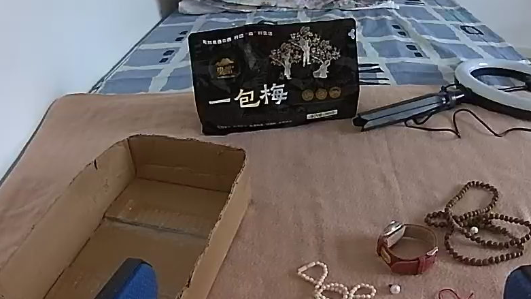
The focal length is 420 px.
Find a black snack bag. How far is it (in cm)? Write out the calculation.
Location: (258, 73)
Endpoints: (193, 84), (357, 63)
Span in pixels = sqrt((357 - 193)^2 + (84 - 63)^2) = 165 px
Actual span ≈ 23.5 cm
Distance from the camera = focal length * actual span / span in pixels = 420 * 23.5 / 165 = 59.8 cm
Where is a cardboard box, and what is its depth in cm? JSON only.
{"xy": [168, 203], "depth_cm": 45.0}
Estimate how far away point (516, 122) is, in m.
0.641
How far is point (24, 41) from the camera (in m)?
0.534
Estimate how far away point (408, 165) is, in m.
0.537
